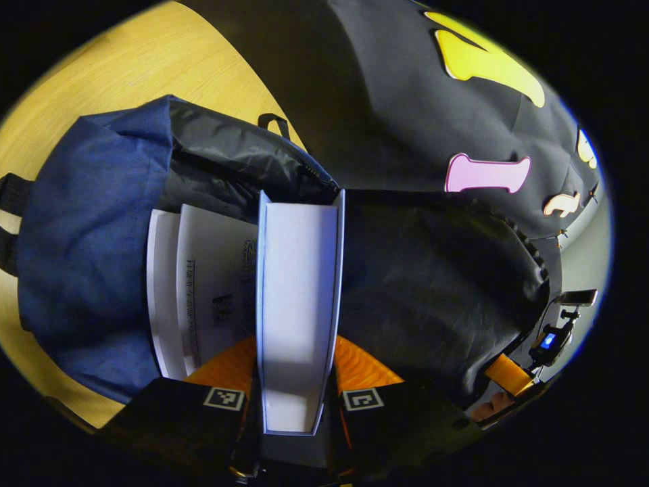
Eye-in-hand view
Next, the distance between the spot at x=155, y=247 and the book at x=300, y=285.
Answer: Approximately 113 mm
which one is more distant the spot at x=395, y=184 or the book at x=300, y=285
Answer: The spot at x=395, y=184
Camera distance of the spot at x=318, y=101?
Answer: Approximately 325 mm
